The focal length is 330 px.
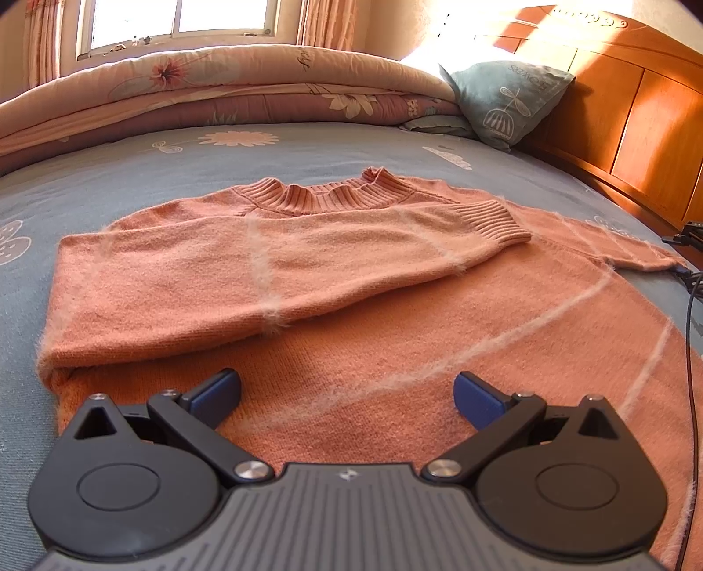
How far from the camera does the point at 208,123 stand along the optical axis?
2.078 feet

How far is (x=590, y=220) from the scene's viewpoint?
463 millimetres

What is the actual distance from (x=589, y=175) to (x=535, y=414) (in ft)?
3.202

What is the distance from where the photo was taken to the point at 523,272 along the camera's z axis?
0.814ft

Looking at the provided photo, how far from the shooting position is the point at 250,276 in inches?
7.46

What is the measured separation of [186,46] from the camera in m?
1.488

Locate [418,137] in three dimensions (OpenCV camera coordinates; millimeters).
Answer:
(171, -387, 720)

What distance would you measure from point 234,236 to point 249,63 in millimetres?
626

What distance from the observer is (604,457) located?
5.0 centimetres

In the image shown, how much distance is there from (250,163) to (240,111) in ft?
1.221

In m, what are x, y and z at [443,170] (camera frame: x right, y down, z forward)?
(0.150, -0.198, 0.476)

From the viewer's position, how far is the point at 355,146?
1.788 feet

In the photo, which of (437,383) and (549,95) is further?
(549,95)

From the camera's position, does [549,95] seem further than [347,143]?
Yes

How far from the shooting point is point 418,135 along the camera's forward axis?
29.78 inches

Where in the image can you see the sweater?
[352, 334]

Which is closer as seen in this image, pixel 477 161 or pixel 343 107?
pixel 477 161

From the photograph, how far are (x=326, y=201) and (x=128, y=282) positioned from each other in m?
0.201
